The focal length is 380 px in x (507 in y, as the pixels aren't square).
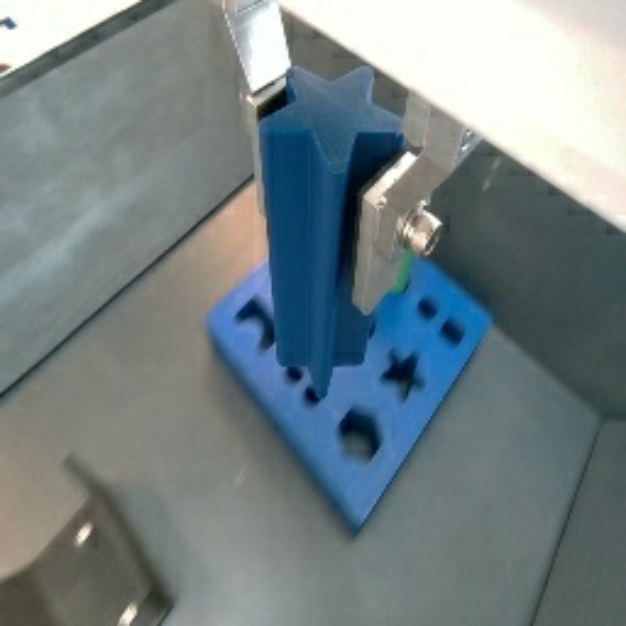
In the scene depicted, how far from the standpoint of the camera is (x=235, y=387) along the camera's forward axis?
442 millimetres

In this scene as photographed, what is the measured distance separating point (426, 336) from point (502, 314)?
122 mm

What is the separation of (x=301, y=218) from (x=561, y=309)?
15.96 inches

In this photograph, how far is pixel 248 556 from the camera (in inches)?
14.48

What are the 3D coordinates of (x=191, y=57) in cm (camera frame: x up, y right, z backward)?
(27.0, -16.1, -53.4)

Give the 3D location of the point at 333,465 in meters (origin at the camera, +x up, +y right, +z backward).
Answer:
(-0.107, 0.026, -0.355)

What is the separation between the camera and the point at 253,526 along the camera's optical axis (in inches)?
14.91

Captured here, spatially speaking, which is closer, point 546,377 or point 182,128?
point 546,377

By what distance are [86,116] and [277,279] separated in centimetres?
45.1

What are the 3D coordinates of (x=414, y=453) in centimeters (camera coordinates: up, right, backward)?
(-11.4, 11.7, -41.1)

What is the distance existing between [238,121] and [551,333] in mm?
471

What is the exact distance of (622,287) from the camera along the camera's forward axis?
0.372 m

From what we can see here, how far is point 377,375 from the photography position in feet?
1.295

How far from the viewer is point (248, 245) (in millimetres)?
531

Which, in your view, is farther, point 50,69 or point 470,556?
point 50,69

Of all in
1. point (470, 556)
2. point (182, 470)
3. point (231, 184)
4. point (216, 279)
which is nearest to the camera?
point (470, 556)

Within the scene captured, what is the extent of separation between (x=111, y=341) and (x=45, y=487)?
0.137m

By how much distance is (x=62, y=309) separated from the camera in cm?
46.0

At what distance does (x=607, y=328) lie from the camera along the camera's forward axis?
39.3 cm

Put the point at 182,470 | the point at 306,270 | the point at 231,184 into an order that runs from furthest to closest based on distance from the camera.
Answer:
the point at 231,184 → the point at 182,470 → the point at 306,270

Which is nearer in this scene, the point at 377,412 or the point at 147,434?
the point at 377,412

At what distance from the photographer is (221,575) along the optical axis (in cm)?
36.0

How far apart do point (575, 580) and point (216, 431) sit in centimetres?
36.1
